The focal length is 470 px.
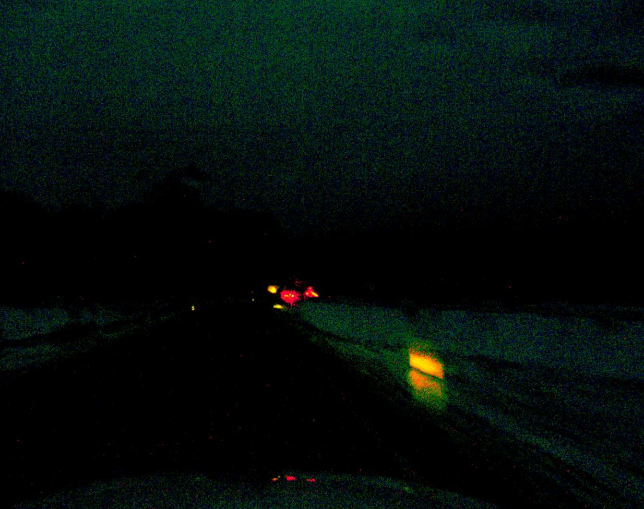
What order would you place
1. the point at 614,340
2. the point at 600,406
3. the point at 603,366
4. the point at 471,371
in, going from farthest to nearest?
1. the point at 614,340
2. the point at 603,366
3. the point at 471,371
4. the point at 600,406

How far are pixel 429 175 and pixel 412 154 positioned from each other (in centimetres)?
34

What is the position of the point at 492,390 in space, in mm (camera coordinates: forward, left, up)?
(9492, -3160, -2595)

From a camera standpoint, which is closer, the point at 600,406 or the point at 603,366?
the point at 600,406

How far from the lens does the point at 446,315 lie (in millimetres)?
6525

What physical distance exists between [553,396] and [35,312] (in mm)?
31434

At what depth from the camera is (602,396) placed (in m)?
9.46

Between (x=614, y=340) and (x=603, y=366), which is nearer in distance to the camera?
(x=603, y=366)

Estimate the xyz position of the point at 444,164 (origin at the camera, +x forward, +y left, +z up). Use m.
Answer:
(6.54, -1.51, 1.12)

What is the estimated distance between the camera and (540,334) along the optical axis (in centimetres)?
2608

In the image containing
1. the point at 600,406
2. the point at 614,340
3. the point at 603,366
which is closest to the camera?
the point at 600,406

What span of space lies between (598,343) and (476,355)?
33.9ft

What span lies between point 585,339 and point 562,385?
15.8 meters

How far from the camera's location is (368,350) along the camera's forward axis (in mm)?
14834

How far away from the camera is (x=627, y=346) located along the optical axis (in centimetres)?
2152

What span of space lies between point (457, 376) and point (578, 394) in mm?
2168

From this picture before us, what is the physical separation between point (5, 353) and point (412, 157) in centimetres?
1125

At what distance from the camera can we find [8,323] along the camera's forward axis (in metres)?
20.0

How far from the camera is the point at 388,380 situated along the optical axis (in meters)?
8.46

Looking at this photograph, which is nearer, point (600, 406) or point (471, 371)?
point (600, 406)

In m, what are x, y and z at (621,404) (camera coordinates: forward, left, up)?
(8.97, -5.08, -2.60)

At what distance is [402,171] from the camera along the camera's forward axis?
6.67m

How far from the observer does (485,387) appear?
979 cm
